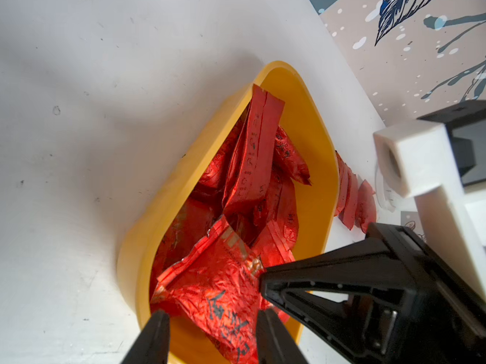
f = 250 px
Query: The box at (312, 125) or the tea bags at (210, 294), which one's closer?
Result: tea bags
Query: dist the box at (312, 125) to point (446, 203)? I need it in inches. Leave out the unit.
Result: 6.7
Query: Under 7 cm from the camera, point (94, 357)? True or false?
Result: False.
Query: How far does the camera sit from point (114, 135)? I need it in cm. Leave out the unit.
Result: 17.1
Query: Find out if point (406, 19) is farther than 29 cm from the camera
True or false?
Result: True.
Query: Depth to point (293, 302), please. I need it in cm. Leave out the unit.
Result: 16.4
